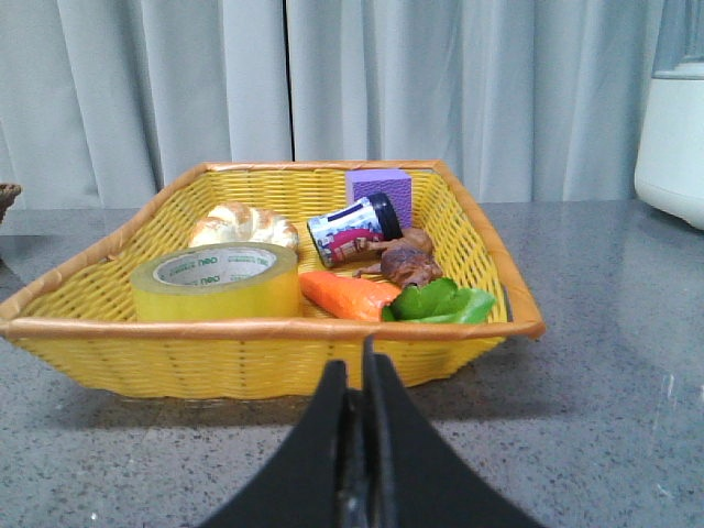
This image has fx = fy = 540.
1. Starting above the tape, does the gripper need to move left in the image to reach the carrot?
no
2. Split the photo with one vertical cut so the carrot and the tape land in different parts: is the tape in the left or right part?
left
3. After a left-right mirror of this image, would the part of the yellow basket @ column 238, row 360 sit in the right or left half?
right
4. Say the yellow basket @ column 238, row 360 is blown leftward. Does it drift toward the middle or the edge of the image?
the edge
